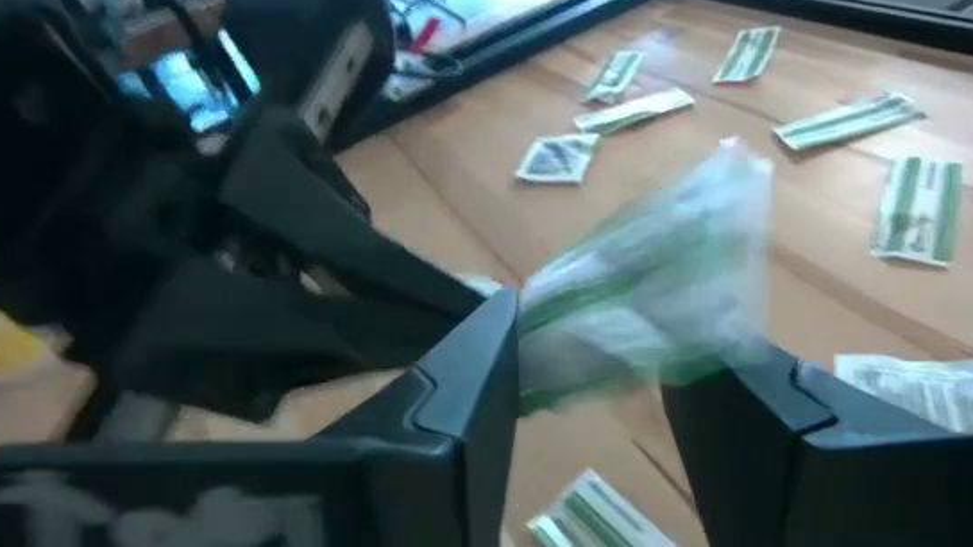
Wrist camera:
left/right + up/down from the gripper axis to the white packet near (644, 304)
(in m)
right by 0.005 metres / up by 0.013 metres

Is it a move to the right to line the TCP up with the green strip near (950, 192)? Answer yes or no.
yes

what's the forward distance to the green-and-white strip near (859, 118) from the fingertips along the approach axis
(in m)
0.283 metres

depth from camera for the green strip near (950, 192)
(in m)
0.309 metres

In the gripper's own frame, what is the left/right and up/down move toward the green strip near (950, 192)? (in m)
right by 0.206 metres / down by 0.038 metres

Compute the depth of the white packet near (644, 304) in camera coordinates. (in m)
0.088 metres

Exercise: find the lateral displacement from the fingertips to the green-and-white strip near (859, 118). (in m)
right by 0.195 metres

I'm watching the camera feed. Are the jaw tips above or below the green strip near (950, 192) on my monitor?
below

